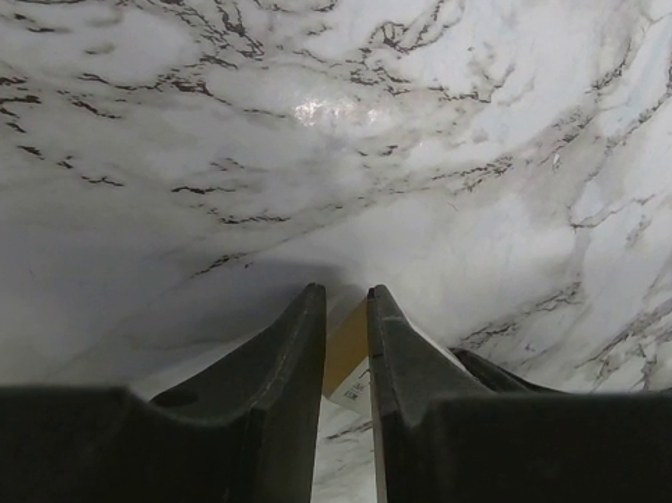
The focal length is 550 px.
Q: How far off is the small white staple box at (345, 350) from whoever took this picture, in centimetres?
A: 15.4
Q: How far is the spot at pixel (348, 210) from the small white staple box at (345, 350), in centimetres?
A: 4.0
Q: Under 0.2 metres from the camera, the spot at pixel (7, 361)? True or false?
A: True
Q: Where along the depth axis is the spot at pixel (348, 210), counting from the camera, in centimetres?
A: 14.3
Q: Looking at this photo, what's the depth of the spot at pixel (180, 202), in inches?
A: 4.6
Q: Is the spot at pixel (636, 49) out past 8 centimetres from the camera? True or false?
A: True
